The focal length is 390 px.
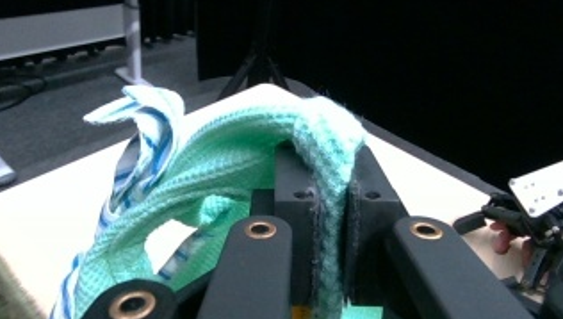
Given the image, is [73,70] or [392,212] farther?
[73,70]

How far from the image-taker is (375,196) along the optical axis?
82 mm

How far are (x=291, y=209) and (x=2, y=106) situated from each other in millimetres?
2003

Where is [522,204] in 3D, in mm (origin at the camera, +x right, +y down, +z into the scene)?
(260, 48, 413)

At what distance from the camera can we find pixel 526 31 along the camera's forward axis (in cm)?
101.0

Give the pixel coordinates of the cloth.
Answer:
(264, 152)

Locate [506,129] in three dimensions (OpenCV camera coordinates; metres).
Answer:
(0.669, -0.090, 1.131)

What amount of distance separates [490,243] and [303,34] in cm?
129.8

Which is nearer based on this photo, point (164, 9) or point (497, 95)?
point (497, 95)

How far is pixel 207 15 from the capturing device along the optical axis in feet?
5.307

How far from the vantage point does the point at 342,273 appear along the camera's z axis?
0.287ft

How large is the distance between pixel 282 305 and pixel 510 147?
128.7 centimetres

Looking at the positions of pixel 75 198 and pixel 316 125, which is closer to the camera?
pixel 316 125

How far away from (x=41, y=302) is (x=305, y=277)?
36.6cm

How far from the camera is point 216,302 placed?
5.5cm

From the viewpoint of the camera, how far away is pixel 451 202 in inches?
22.43

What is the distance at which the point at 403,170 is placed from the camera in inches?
24.11

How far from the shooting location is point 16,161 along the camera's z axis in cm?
141.8
